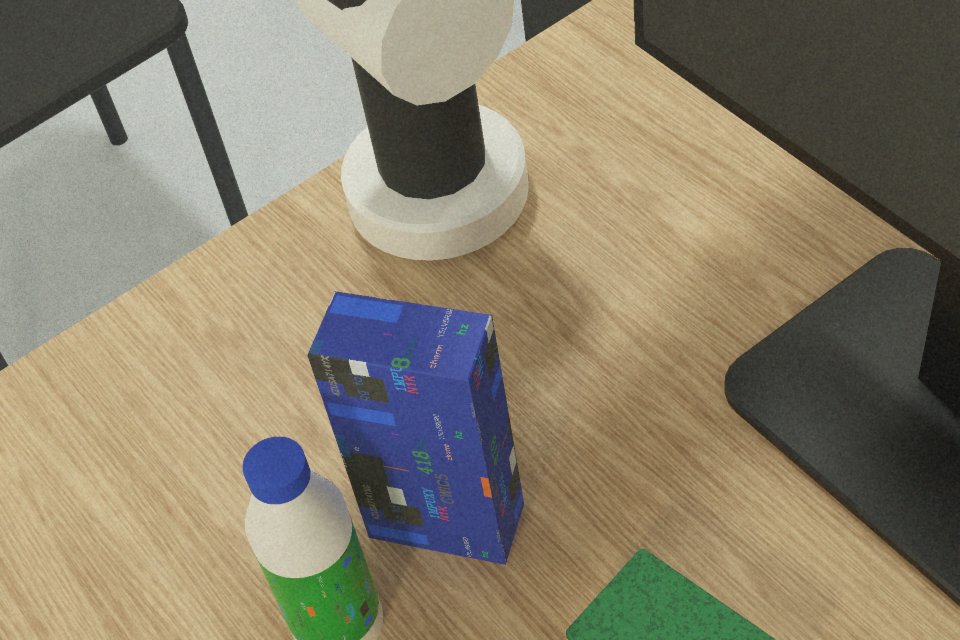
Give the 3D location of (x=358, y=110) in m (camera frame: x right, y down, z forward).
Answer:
(-0.190, -0.327, 2.295)

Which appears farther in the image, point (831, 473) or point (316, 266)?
point (316, 266)

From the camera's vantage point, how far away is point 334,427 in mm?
757

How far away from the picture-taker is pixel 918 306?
0.893 m

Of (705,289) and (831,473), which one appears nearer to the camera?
(831,473)

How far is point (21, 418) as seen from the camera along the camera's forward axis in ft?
3.052

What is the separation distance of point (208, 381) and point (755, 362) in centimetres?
34.1

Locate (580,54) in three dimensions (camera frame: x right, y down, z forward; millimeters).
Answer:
(74, -196, 1085)

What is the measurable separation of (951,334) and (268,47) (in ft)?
5.833

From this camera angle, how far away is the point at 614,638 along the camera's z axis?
757mm

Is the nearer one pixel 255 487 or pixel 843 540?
pixel 255 487

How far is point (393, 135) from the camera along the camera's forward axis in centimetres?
92.1

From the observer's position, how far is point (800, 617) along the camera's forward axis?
2.576ft

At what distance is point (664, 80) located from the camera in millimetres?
1057

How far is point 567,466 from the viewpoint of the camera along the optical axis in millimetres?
861

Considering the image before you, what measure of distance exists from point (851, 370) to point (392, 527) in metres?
0.286

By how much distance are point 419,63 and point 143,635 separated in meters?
0.360
